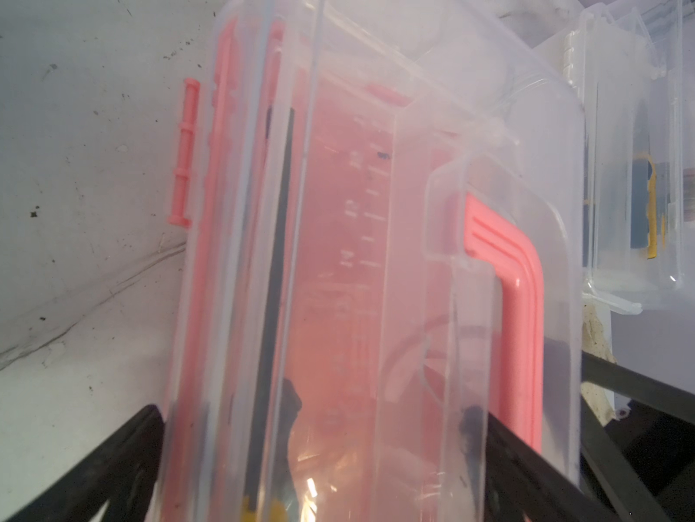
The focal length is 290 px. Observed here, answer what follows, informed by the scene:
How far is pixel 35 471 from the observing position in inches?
4.61

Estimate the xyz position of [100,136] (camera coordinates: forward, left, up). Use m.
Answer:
(0.133, 0.123, 0.058)

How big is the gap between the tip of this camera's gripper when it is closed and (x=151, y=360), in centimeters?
10.5

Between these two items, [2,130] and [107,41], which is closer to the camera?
[2,130]

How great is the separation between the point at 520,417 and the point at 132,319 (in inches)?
6.72

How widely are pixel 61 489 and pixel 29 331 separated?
0.101 m

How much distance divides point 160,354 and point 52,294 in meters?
0.055

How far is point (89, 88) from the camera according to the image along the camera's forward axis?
130 mm

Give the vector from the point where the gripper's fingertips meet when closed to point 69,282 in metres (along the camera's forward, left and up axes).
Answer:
(0.030, 0.121, 0.040)

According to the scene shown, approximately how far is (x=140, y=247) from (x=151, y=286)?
0.77 inches

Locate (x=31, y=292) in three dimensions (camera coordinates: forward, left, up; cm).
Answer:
(11.7, 14.2, -1.4)

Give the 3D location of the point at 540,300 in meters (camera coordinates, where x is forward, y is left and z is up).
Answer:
(0.095, -0.058, -0.011)

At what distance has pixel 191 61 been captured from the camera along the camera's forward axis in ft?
0.516

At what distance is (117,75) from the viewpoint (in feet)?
0.449

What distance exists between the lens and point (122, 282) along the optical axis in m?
0.137

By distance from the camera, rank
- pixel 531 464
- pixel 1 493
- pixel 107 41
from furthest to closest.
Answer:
1. pixel 107 41
2. pixel 1 493
3. pixel 531 464

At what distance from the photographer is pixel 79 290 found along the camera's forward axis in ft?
0.417

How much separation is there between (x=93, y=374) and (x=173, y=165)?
106 millimetres

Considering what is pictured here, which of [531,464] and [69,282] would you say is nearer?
[531,464]

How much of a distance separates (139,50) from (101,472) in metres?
0.179

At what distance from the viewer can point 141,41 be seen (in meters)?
0.143

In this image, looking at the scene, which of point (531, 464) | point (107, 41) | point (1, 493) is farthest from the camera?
point (107, 41)

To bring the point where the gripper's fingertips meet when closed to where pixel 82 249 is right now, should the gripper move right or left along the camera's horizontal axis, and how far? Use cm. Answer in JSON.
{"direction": "left", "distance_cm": 11.8}

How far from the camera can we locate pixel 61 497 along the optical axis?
2.19 inches

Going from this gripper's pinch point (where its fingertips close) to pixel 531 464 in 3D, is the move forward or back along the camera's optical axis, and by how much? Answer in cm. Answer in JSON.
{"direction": "back", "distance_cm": 2.1}

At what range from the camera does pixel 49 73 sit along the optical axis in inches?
4.78
